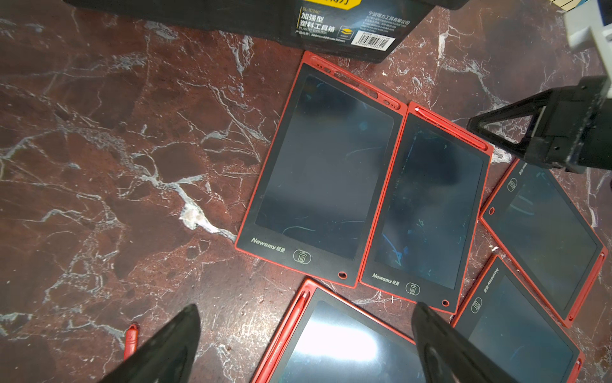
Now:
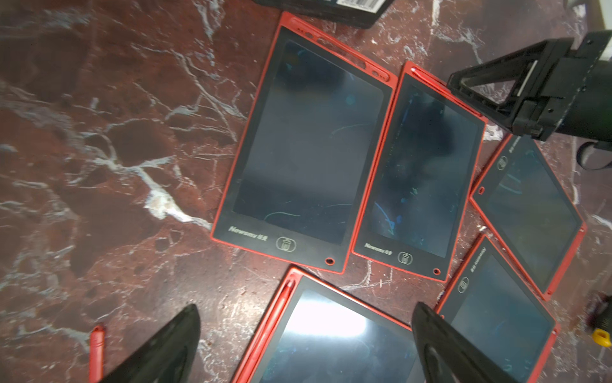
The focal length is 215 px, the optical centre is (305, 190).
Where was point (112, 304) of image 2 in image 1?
[146, 305]
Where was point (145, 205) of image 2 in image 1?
[180, 216]
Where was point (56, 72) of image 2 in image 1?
[116, 104]
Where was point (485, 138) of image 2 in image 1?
[493, 160]
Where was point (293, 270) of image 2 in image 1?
[307, 282]
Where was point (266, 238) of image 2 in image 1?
[284, 250]
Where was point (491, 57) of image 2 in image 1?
[497, 88]
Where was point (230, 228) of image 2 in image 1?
[252, 239]
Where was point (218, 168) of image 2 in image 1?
[243, 185]
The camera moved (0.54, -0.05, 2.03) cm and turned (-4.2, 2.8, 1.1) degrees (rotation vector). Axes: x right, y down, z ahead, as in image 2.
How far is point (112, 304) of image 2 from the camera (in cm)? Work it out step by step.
Same point in image 1: (146, 305)
Lens distortion: small, but non-square pixels can throw off triangulation
Depth by eye ≈ 18.1 cm
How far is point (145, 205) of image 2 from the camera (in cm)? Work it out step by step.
Same point in image 1: (180, 216)
Lens distortion: small
Corrected for the turn = (180, 216) rotated by (4.2, -2.8, -1.1) degrees = (167, 203)
Shift in x = 167 - 145 = 22 px
Pixels from centre = 167 - 305 = -138 px
Depth = (focal length * move right - pixels from centre * move ahead) / shift = (215 * 0.54 - (-138) * 2.03) / 22 = (116.1 - (-280.14)) / 22 = 396.24 / 22 = 18.0 cm
